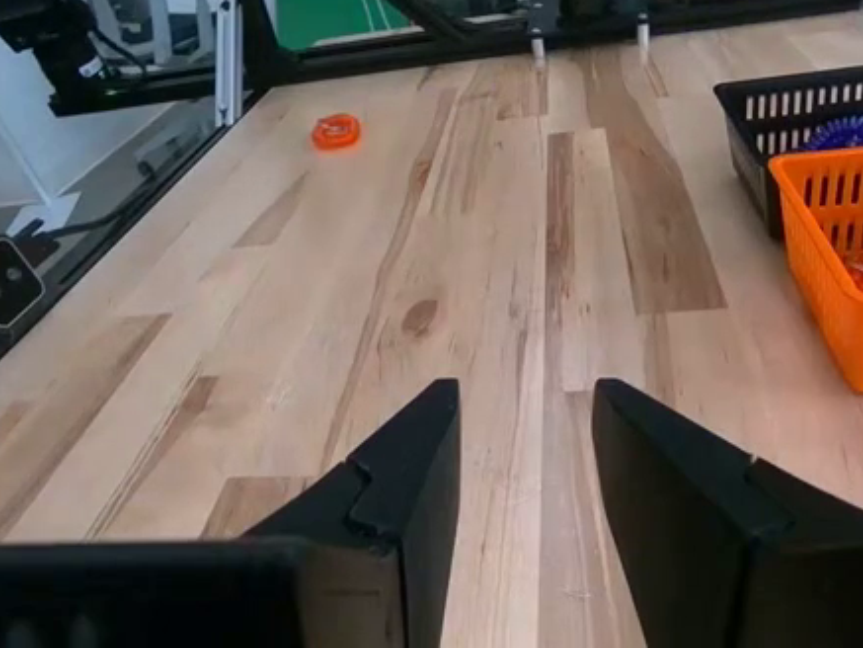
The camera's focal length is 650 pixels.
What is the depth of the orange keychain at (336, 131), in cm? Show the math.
Physical size ≈ 4.2 cm
Opposite edges: (312, 136), (358, 127)
Size in pixels = √((358 − 312)² + (136 − 127)²) = 47 px
Distance from the camera = focal length × physical size ÷ size in pixels = 650 × 4.2 ÷ 47 = 58.1 cm
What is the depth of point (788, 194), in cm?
27.7
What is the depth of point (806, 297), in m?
0.29
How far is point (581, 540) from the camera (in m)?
0.22
